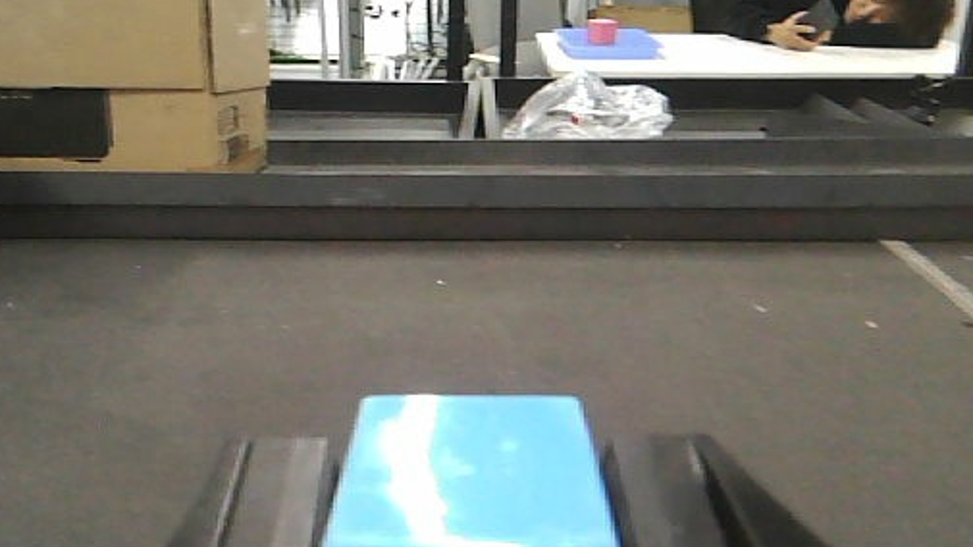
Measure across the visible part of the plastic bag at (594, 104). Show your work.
Real size ≈ 25.7 cm
Edge pixels: (525, 104), (667, 104)
Apparent size = 667 − 525 = 142 px
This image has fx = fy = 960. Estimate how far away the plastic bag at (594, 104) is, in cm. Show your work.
Depth = focal length × real size ÷ apparent size = 960 × 25.7 ÷ 142 = 173.7 cm
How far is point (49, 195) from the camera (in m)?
1.02
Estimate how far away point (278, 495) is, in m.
0.10
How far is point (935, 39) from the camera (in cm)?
236.0
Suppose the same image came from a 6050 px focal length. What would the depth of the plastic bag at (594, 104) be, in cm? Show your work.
Depth = focal length × real size ÷ apparent size = 6050 × 25.7 ÷ 142 = 1095.0 cm
